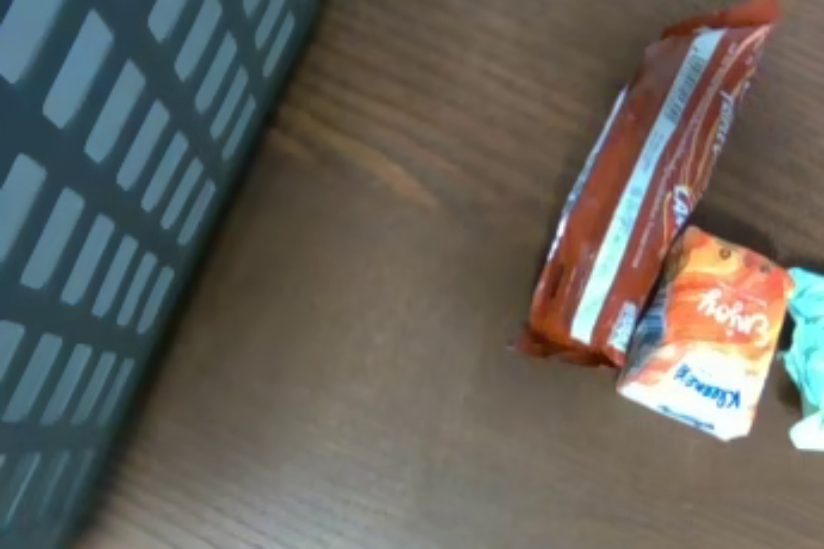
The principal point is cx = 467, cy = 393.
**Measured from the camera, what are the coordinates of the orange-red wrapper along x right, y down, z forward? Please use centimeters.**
(6.9, -8.3, 31.1)

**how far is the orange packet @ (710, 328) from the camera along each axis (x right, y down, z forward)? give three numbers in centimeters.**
(9.5, -2.5, 30.5)

